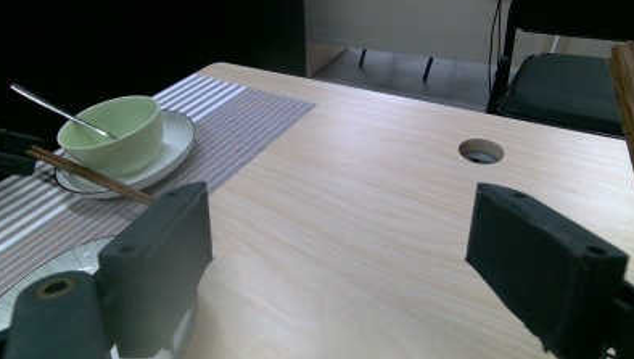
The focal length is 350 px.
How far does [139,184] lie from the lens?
0.404m

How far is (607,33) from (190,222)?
93.1 centimetres

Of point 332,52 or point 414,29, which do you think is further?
point 332,52

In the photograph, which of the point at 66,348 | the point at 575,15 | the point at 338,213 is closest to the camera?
the point at 66,348

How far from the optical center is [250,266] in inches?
12.94

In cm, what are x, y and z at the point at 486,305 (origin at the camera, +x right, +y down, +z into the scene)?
(13.4, 9.9, 27.8)

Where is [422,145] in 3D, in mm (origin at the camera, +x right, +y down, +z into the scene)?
(131, -42, 438)

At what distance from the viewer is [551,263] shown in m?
0.071

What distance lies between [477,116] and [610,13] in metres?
0.472

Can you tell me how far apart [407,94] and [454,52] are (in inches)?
14.50

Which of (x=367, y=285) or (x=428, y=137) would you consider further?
(x=428, y=137)

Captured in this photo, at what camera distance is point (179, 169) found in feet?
1.493

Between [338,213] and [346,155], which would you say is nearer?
[338,213]

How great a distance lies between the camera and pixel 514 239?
81mm

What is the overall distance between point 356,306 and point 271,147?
0.253 m

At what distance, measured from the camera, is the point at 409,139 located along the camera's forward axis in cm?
45.1

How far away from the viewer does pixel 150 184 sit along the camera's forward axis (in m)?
0.412

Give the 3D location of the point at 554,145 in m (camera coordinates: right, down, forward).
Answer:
(0.276, -0.040, 0.412)

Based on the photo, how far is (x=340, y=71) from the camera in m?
2.124

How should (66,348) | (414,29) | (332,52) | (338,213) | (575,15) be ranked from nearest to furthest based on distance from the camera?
(66,348), (338,213), (575,15), (414,29), (332,52)

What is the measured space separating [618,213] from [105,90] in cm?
147.6

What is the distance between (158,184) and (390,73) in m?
1.828

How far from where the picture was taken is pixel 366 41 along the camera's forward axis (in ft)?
5.628
